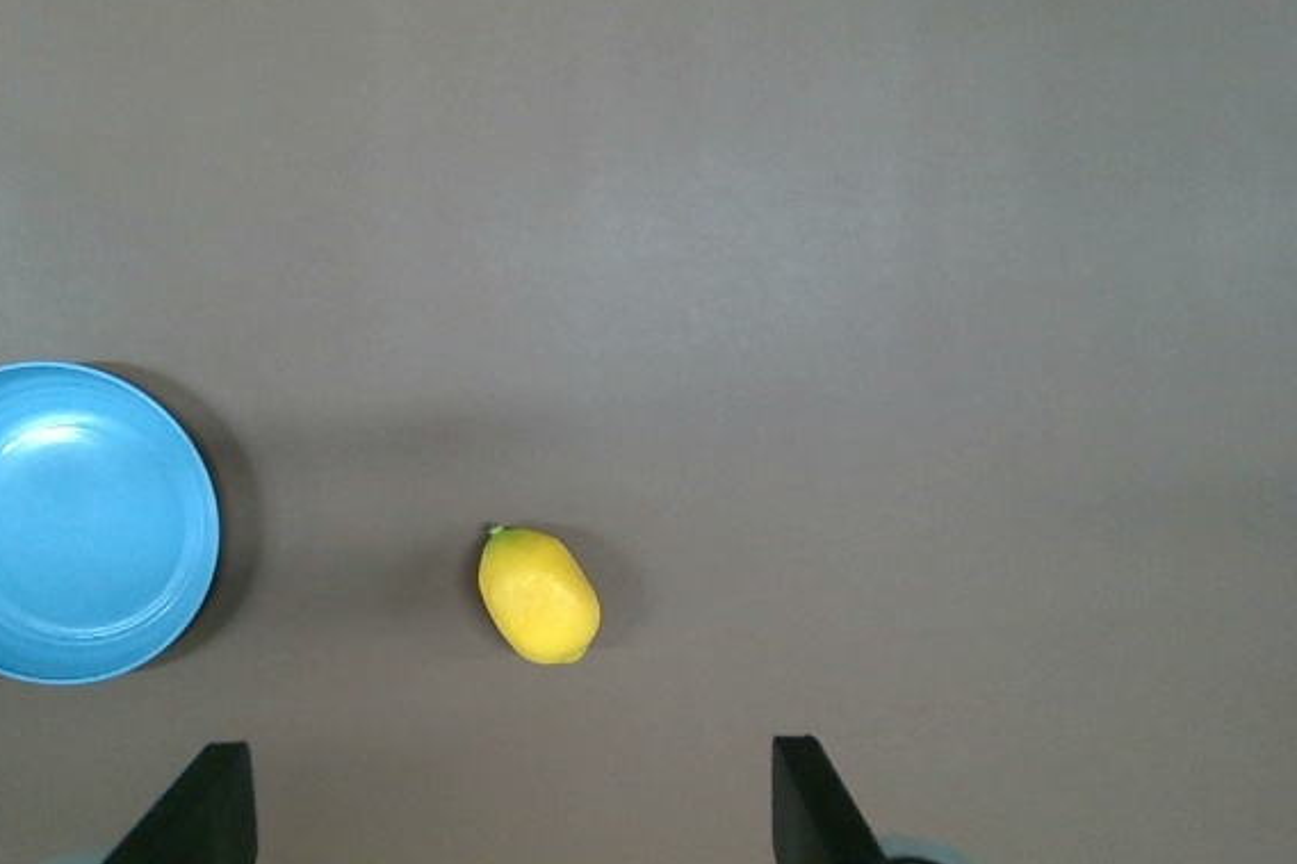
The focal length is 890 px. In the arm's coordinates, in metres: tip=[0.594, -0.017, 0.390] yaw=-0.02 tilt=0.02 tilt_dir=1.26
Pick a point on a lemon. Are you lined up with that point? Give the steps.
Lemon: pixel (543, 593)
Going straight down, the gripper lands at: (546, 463)
Error right in the image ≈ -0.003 m
Error up in the image ≈ -0.067 m
Image right, in the arm's axes = (cos(yaw), sin(yaw)) = (cos(-0.02), sin(-0.02)) = (1.000, -0.020)
Image up, in the arm's axes = (-sin(yaw), cos(yaw)) = (0.020, 1.000)
Move = error right * image right + error up * image up = -0.003 * (1.000, -0.020) + (-0.067) * (0.020, 1.000) = (-0.004, -0.067) m
New position = tip + move = (0.594, -0.017) + (-0.004, -0.067) = (0.590, -0.084) m
Distance to move = sqrt((-0.004)^2 + (-0.067)^2) = 0.067 m
Lined up (within 0.02 m)? 0.067 >= 0.02, so no
